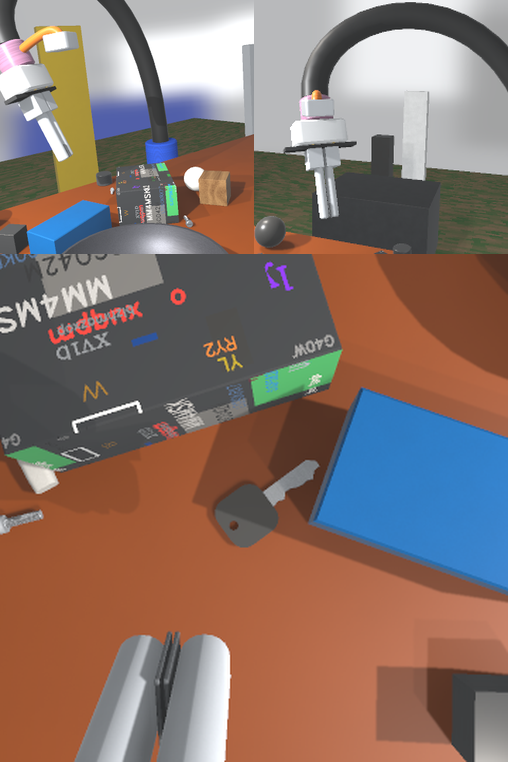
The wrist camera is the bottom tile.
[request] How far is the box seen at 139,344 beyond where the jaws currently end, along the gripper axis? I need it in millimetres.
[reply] 71 millimeters.
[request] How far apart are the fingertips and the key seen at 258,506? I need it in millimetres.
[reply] 105 millimeters.
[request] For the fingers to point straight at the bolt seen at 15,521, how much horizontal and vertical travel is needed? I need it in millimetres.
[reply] Left: 80 millimeters, up: 5 millimeters.
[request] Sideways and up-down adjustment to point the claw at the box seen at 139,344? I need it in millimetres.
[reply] Left: 18 millimeters, up: 78 millimeters.
